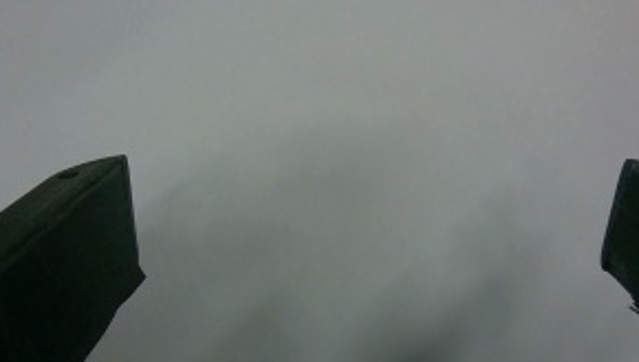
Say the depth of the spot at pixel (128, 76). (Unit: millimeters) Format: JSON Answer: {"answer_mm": 160}
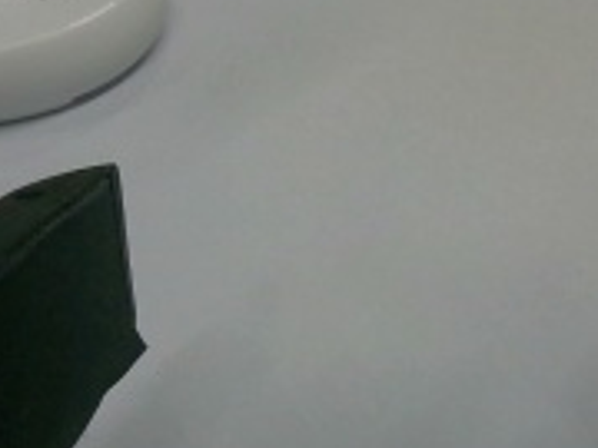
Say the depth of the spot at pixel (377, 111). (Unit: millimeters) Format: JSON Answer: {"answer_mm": 247}
